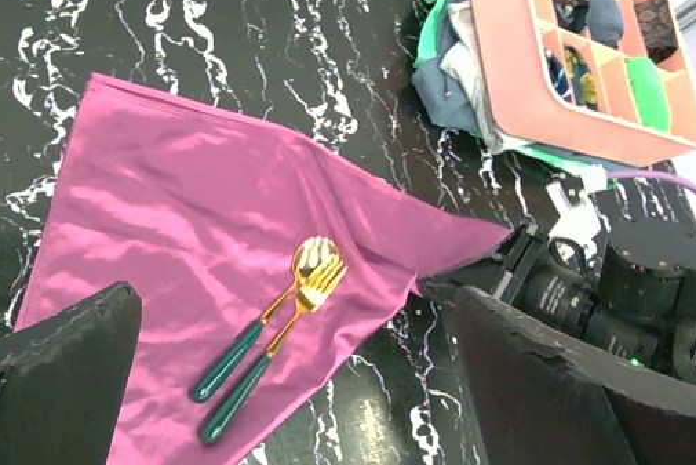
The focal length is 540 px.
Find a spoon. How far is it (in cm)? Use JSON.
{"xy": [314, 249], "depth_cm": 50.0}
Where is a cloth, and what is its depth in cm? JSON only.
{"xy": [186, 200], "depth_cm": 47.0}
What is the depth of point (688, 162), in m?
0.842
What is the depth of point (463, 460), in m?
0.495
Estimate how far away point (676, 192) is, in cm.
79.8
